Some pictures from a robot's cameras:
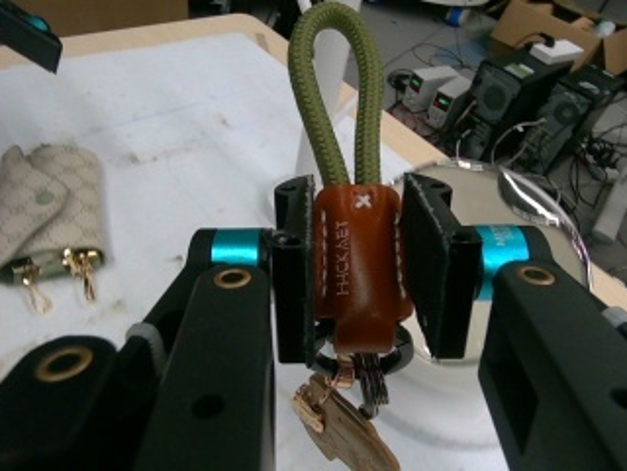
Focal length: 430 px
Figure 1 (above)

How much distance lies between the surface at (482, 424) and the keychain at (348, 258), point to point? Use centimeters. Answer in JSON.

{"value_cm": 19.6}

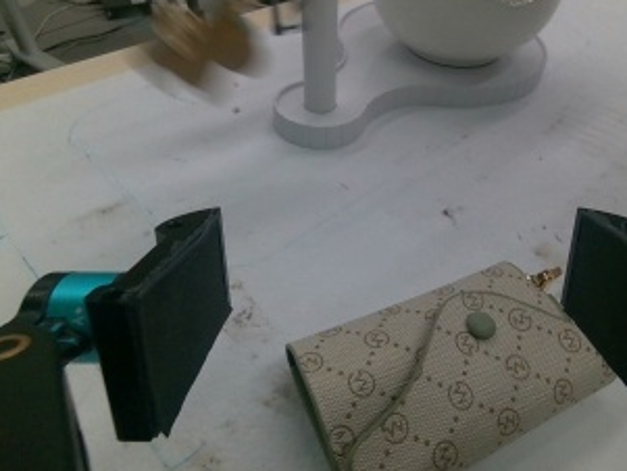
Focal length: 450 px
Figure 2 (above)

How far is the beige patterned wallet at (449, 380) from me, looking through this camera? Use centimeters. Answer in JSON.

{"value_cm": 14.1}

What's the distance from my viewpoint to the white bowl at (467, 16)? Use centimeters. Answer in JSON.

{"value_cm": 27.1}

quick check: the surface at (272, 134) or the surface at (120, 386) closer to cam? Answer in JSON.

{"value": "surface at (120, 386)"}

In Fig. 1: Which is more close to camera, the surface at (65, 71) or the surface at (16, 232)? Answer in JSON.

{"value": "surface at (16, 232)"}

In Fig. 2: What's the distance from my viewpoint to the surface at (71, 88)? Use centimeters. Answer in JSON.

{"value_cm": 32.4}

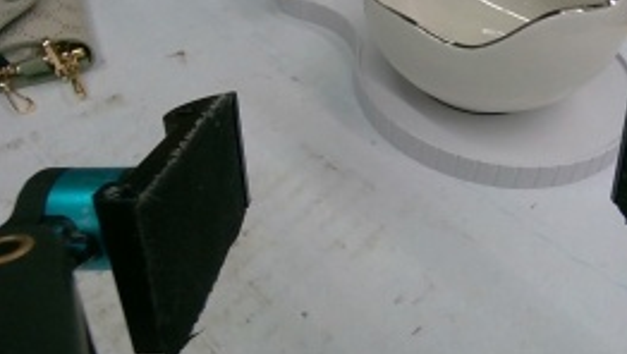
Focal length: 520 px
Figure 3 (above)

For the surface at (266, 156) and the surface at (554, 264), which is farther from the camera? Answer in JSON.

{"value": "surface at (266, 156)"}

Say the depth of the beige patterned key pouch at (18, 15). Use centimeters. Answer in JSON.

{"value_cm": 31.1}

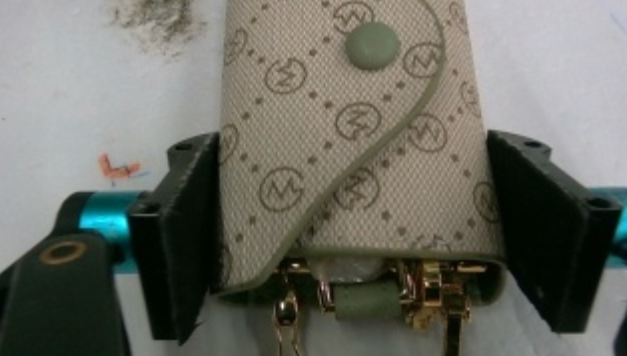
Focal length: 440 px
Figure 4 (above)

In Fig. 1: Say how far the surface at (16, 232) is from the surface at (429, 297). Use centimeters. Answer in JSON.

{"value_cm": 27.4}

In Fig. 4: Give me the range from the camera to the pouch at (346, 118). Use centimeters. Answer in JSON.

{"value_cm": 7.3}

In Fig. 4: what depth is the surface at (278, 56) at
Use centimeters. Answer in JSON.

{"value_cm": 8.1}

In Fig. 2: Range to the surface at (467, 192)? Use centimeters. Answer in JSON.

{"value_cm": 24.9}

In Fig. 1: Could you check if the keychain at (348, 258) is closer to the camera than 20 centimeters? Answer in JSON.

{"value": true}

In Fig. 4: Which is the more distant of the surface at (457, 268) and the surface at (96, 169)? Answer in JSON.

{"value": "surface at (96, 169)"}

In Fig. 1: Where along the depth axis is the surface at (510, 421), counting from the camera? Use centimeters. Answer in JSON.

{"value_cm": 7.0}

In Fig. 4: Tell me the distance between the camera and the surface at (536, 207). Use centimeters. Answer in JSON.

{"value_cm": 7.0}

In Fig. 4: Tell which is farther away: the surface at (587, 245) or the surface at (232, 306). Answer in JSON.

{"value": "surface at (232, 306)"}

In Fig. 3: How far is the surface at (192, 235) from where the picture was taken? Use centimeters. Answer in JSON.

{"value_cm": 8.9}

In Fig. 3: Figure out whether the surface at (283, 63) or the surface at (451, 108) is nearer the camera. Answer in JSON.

{"value": "surface at (451, 108)"}

